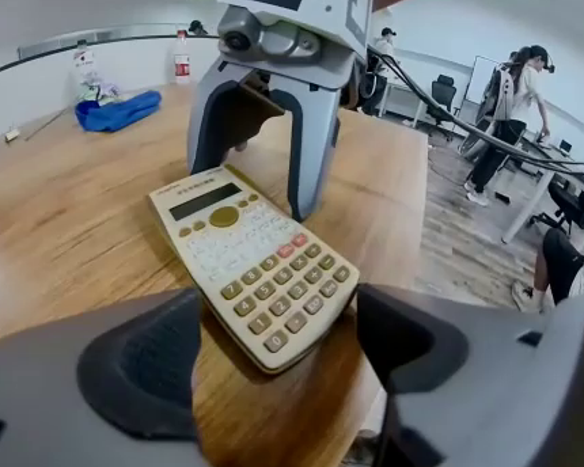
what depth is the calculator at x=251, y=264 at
11.3 cm
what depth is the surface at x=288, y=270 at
11.2 cm
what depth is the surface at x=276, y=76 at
11.1 cm
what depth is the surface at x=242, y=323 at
9.3 cm
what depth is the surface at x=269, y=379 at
9.0 cm
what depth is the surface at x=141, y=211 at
14.9 cm
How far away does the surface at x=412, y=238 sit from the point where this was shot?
16.8 cm
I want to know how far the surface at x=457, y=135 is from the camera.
328.1 cm
